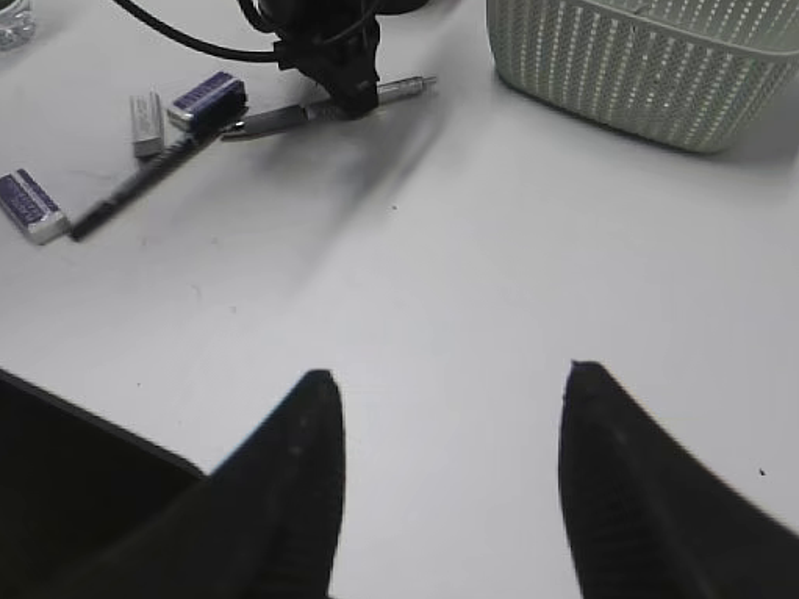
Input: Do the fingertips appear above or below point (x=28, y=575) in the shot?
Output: above
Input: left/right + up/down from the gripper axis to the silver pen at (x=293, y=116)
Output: left: 95mm and down: 39mm
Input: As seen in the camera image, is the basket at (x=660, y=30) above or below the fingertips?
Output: above
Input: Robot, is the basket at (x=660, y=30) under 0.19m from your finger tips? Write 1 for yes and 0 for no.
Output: 0
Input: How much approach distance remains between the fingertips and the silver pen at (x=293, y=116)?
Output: ~378mm
